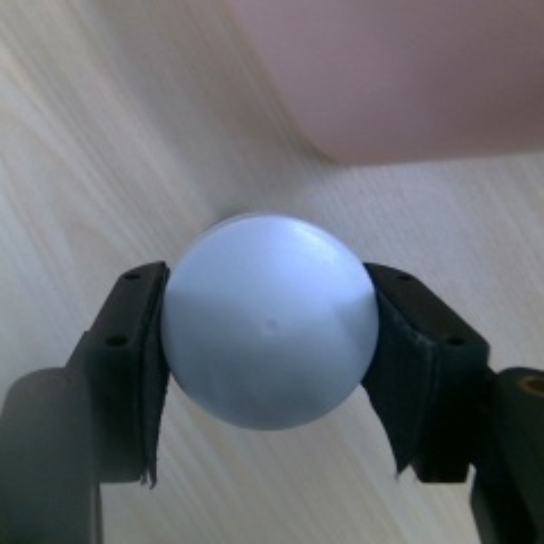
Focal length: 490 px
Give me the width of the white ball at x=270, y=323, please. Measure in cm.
4 centimetres
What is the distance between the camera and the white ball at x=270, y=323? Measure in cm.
8 centimetres
